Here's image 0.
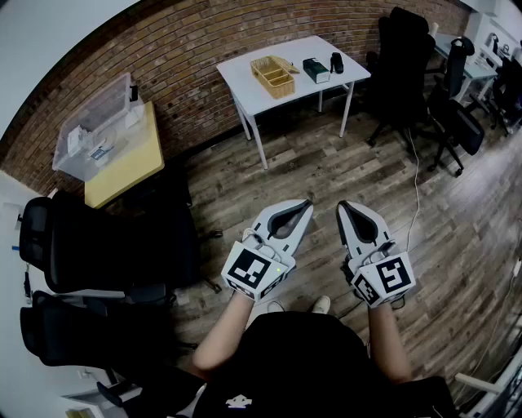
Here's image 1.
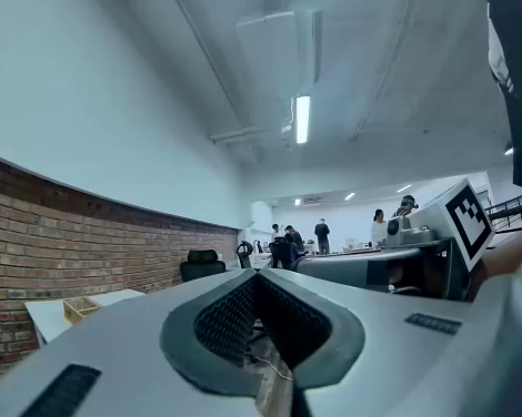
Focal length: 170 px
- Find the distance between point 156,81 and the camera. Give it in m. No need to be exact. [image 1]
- 1.2 meters
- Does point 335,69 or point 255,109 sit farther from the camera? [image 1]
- point 255,109
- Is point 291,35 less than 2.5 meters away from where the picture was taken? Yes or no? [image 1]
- yes
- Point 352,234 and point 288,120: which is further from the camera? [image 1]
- point 352,234
